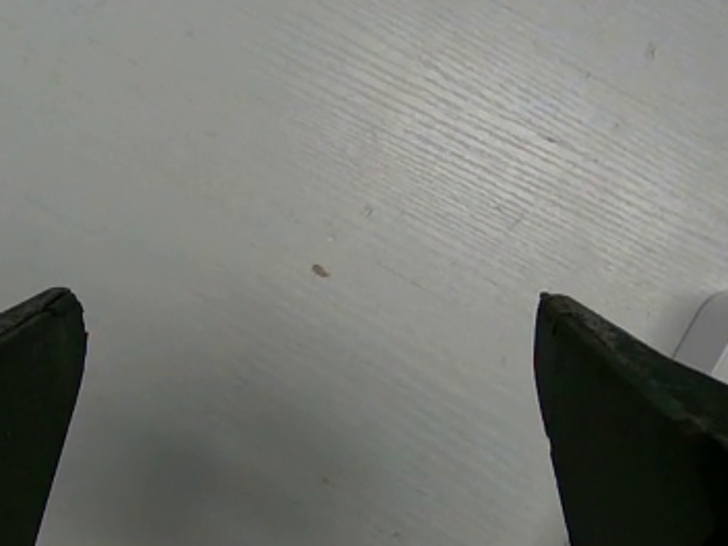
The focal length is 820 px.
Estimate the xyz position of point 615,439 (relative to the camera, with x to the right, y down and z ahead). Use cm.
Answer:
(3.2, 2.1, 10.8)

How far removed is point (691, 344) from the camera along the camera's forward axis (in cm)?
30.7

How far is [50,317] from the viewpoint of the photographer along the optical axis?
0.13 meters

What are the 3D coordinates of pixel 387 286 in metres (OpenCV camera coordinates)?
(0.009, 0.005, 0.312)

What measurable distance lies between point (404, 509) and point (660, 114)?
0.18 metres

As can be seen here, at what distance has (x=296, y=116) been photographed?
0.31m

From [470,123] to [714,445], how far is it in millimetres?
242

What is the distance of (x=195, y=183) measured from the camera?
0.31 meters

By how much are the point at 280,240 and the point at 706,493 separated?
0.794 ft

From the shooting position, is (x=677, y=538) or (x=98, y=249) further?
(x=98, y=249)

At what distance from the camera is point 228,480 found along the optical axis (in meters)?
0.31

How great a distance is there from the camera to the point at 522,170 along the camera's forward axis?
12.25 inches

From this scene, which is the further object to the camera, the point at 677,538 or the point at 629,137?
the point at 629,137

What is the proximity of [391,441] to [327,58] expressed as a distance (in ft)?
0.49

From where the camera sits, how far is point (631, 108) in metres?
0.31

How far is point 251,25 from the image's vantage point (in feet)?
1.02

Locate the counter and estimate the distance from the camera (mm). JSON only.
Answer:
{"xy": [412, 25], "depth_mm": 310}
